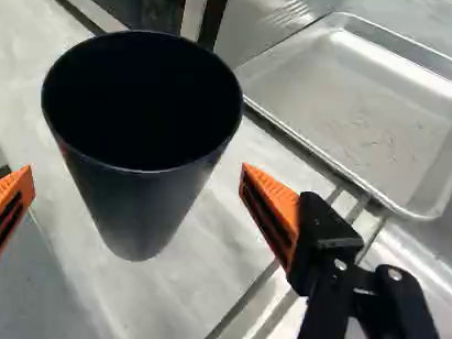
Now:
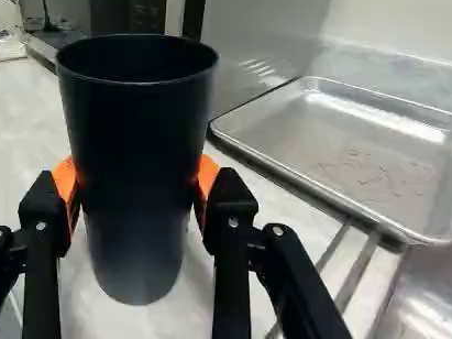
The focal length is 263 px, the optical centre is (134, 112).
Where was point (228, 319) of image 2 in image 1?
on the gripper
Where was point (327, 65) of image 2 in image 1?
out of view
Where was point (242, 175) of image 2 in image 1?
[250, 133]
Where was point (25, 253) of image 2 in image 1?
on the gripper
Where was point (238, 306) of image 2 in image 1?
on the gripper
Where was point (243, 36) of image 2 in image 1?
out of view
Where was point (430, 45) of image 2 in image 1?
out of view
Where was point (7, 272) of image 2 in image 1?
on the gripper
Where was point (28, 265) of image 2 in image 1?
on the gripper
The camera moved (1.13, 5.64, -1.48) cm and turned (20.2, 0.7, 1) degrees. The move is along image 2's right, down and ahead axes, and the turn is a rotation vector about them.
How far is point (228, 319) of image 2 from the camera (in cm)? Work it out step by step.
Same point in image 1: it moves with the camera, so can't triangulate
Depth ≈ 8.7 cm
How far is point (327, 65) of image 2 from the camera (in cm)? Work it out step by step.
Same point in image 1: out of view, so can't triangulate
Depth ≈ 50.4 cm
